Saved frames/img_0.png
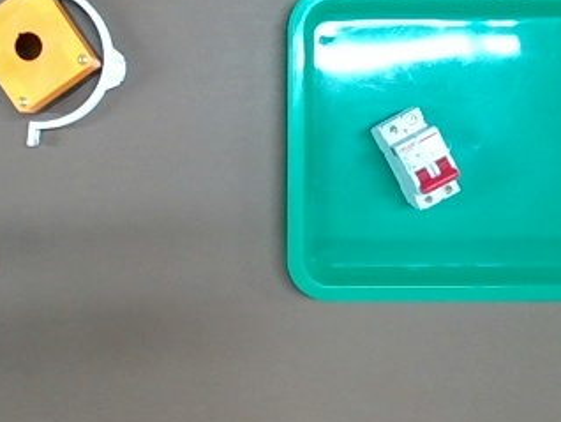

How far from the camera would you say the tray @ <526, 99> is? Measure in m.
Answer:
About 0.605 metres
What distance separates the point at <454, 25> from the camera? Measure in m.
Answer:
About 0.593 metres
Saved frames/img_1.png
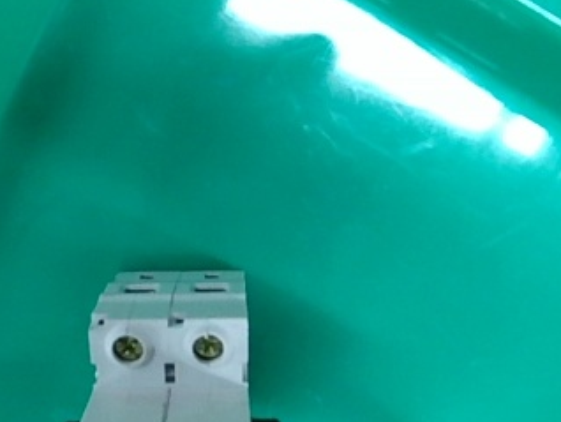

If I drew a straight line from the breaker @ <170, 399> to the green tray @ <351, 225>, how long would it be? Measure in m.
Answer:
About 0.071 metres
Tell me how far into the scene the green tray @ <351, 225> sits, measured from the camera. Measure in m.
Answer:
About 0.189 metres
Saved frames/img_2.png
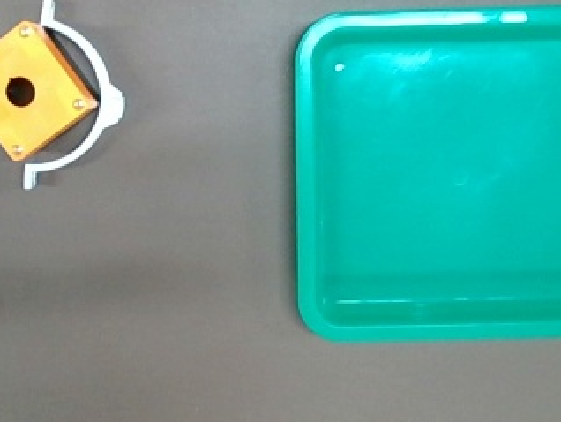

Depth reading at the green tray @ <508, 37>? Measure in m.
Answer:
About 0.554 metres
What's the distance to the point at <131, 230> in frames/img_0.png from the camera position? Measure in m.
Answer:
About 0.599 metres
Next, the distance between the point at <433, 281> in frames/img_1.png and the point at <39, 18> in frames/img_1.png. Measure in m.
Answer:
About 0.126 metres
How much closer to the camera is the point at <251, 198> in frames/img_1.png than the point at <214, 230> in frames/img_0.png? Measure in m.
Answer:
0.419 metres
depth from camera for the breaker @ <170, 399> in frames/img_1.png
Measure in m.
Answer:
About 0.147 metres
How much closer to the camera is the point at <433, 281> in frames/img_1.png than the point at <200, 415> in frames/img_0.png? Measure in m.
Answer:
0.433 metres
